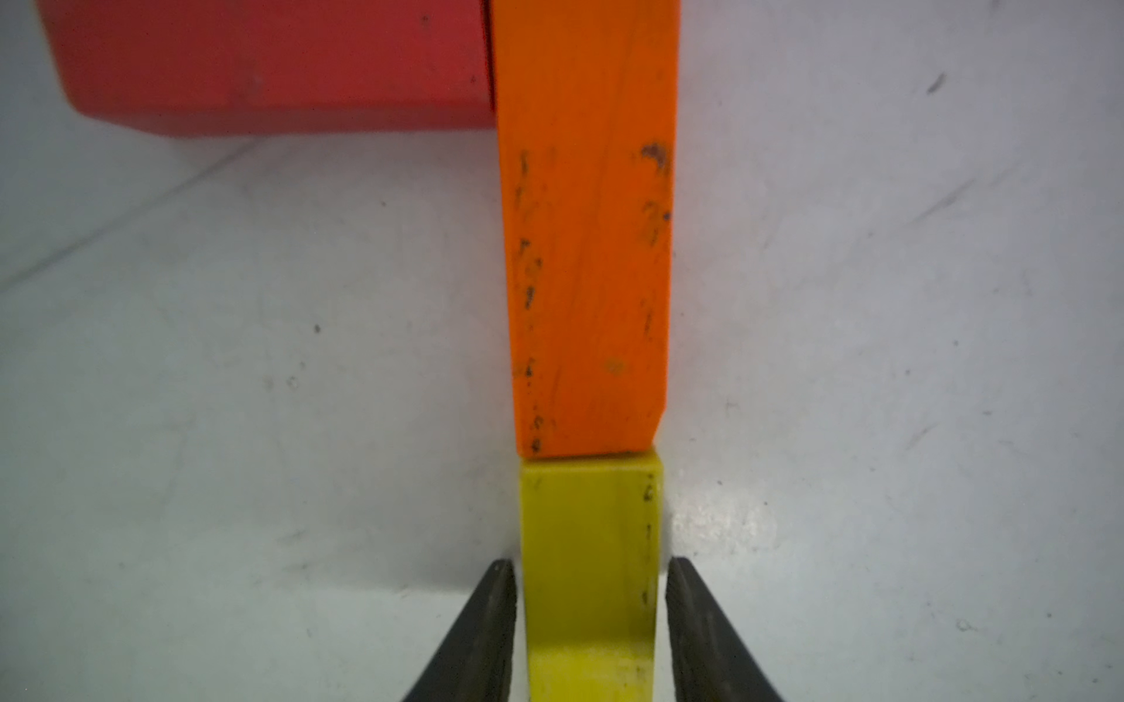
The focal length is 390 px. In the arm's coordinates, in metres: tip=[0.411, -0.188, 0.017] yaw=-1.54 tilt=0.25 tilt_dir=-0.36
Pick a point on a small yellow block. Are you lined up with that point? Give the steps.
Small yellow block: at (586, 533)
Where the gripper would land: (582, 576)
Error right in the picture: about 0.000 m
Error up in the picture: about 0.022 m
Picture right, in the arm's axes = (cos(yaw), sin(yaw)) = (cos(-1.54), sin(-1.54)) = (0.031, -1.000)
Picture up, in the arm's axes = (-sin(yaw), cos(yaw)) = (1.000, 0.031)
Move = error right * picture right + error up * picture up = 0.000 * (0.031, -1.000) + 0.022 * (1.000, 0.031) = (0.022, 0.001) m
Target = tip + move = (0.411, -0.188) + (0.022, 0.001) = (0.433, -0.187) m
Distance to move = sqrt(0.022^2 + 0.001^2) = 0.022 m
Lined up (within 0.02 m)? 0.022 >= 0.02, so no
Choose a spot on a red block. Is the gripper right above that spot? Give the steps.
Red block: at (273, 59)
Where the gripper would land: (582, 576)
Error right in the picture: about -0.043 m
Error up in the picture: about 0.094 m
Picture right, in the arm's axes = (cos(yaw), sin(yaw)) = (cos(-1.54), sin(-1.54)) = (0.031, -1.000)
Picture up, in the arm's axes = (-sin(yaw), cos(yaw)) = (1.000, 0.031)
Move = error right * picture right + error up * picture up = -0.043 * (0.031, -1.000) + 0.094 * (1.000, 0.031) = (0.093, 0.046) m
Target = tip + move = (0.411, -0.188) + (0.093, 0.046) = (0.504, -0.142) m
Distance to move = sqrt(0.093^2 + 0.046^2) = 0.104 m
Lined up (within 0.02 m)? 0.104 >= 0.02, so no
